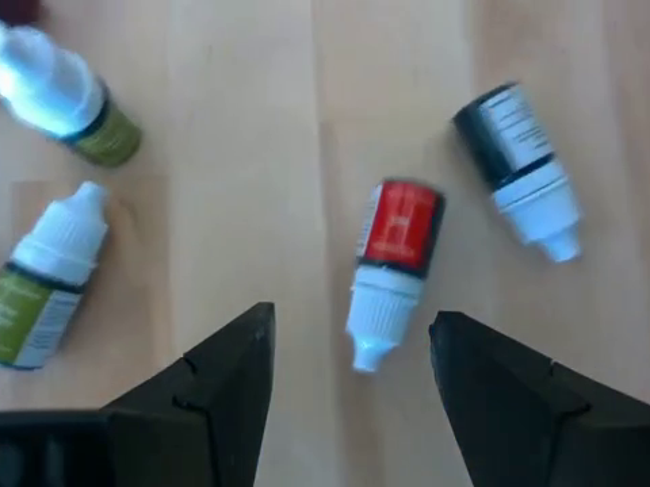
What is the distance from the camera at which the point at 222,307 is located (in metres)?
0.126

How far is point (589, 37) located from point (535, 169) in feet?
0.219

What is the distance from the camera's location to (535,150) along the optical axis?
11.6 centimetres

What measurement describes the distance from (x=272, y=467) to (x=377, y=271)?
0.206 ft

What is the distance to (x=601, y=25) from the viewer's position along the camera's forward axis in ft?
0.486

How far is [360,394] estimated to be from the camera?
126 millimetres

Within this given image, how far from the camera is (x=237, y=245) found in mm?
129

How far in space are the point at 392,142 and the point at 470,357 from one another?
75 mm

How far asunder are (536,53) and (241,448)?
0.147 m

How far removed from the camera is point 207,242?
12.8 centimetres

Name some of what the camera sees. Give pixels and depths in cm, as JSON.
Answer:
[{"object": "black bottle", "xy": [513, 149], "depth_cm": 11.6}, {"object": "red food coloring bottle", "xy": [392, 244], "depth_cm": 11.3}]

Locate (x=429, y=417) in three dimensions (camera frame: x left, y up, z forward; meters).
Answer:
(-0.030, -0.050, 0.127)

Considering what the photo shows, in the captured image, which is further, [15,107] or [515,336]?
[515,336]

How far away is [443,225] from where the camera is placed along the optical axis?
0.441 feet

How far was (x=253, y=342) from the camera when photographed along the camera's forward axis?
8.0 cm

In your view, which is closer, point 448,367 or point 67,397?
point 448,367

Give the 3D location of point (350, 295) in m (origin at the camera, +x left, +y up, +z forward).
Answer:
(-0.007, -0.015, 0.129)

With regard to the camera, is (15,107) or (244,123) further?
(244,123)
